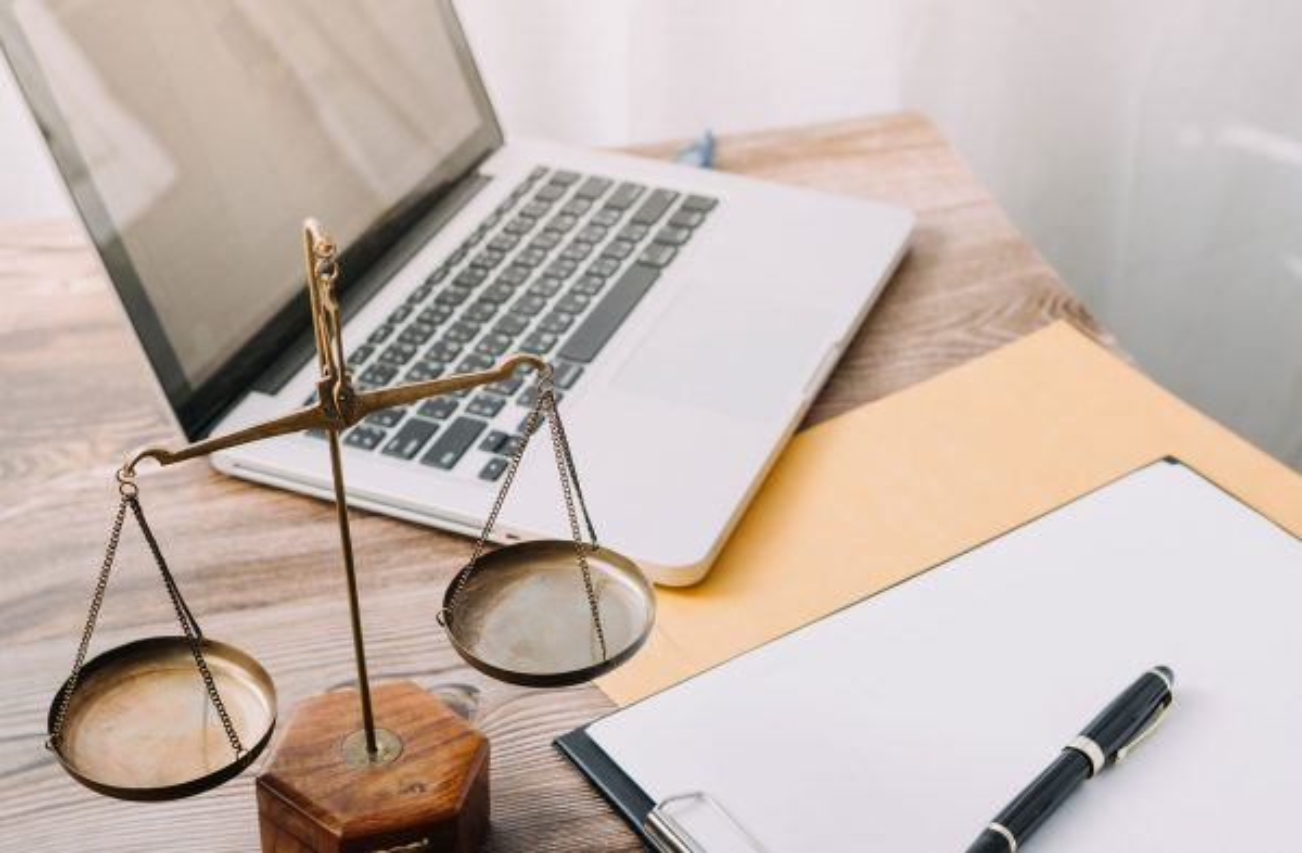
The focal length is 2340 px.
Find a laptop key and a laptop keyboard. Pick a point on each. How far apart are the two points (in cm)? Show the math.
Laptop key: pixel (608, 313), depth ≈ 124.3 cm
Laptop keyboard: pixel (517, 307), depth ≈ 124.4 cm
Offset across the image ≈ 4.9 cm
Depth offset = 124.4 - 124.3 = 0.1 cm
Total distance = sqrt(offset across the image^2 + depth offset^2) = sqrt(4.9^2 + 0.1^2) = 4.9 cm
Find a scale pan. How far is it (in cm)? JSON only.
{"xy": [161, 719], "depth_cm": 87.3}
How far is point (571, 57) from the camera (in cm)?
167.2
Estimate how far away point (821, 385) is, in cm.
122.2
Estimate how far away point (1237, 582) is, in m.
1.07
